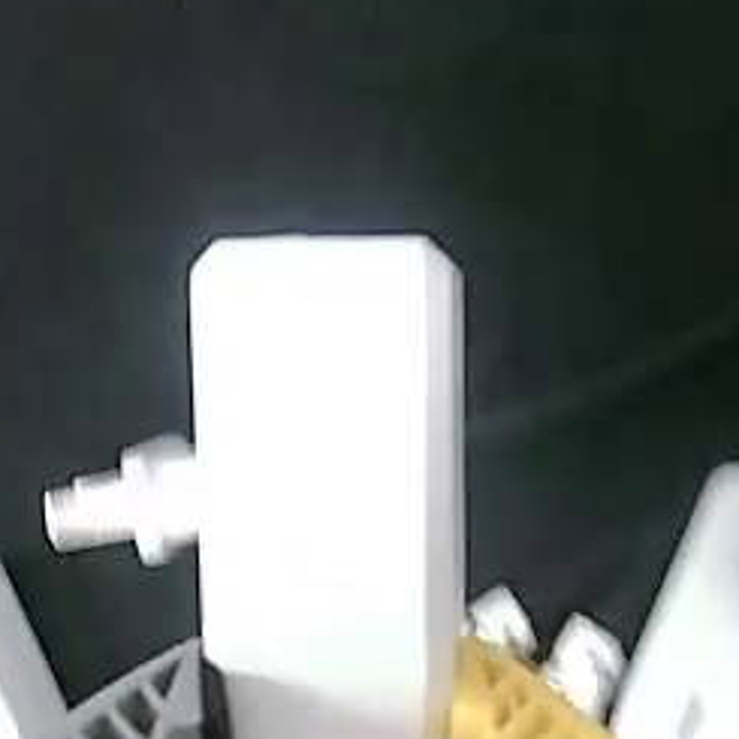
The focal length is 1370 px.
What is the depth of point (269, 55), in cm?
23.9
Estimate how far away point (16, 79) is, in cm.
26.2
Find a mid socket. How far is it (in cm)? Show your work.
Location: (327, 508)
Edges: (197, 533), (463, 533)
Span in the image = 463 − 197 = 266 px
Real span ≈ 2.4 cm
Depth = focal length × real span ÷ span in the image = 1370 × 2.4 ÷ 266 = 12.4 cm
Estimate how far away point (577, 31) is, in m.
0.216
